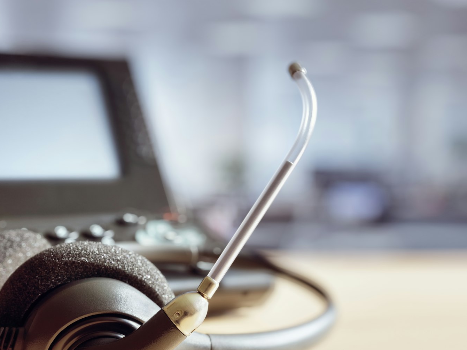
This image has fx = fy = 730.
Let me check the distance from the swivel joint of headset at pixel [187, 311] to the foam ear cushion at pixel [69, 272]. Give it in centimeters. Just about 4.0 cm.
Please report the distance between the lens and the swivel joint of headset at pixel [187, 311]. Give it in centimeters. That's 21.1 cm.
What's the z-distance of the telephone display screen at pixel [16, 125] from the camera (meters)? Roughly 0.418 m from the viewpoint.
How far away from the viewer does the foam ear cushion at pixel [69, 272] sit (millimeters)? 226 mm or so.
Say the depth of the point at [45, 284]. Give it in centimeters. 22.4 cm, roughly.
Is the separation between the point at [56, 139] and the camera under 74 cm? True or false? True.
